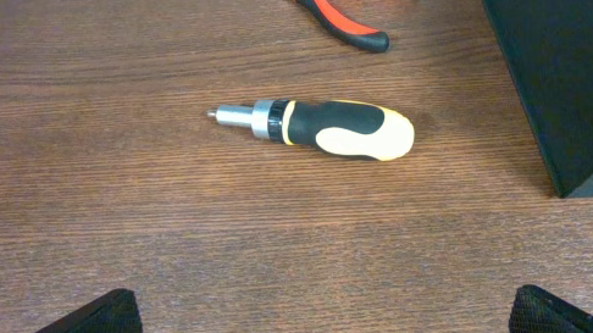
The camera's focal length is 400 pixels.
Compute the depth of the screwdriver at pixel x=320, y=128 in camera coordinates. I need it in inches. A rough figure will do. 8 in.
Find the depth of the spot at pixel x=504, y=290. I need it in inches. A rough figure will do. 7 in.
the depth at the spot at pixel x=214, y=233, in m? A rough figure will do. 0.21 m.
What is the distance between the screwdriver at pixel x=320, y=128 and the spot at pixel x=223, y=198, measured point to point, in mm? 66 mm.
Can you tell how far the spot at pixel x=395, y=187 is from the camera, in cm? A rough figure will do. 21 cm.
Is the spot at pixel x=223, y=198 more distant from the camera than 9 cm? Yes.
